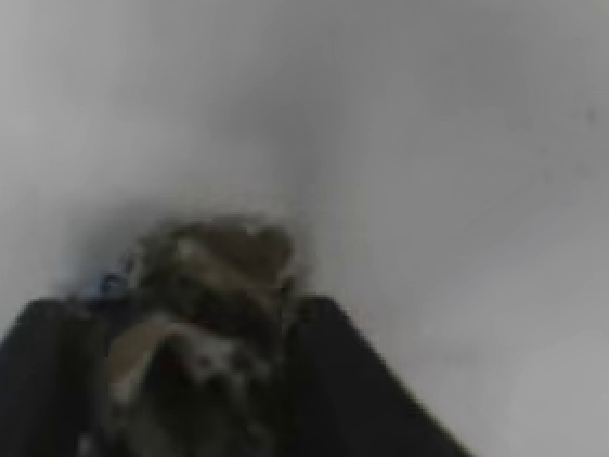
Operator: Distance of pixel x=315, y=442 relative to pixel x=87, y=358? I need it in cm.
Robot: Roughly 2.7 cm in a straight line.
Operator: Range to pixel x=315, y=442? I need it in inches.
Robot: Close to 3.9 in.
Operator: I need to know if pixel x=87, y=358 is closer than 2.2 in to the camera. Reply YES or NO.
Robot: NO
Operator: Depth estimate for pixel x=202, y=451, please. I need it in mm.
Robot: I'd estimate 109 mm.
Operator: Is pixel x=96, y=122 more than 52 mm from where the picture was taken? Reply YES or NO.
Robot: YES
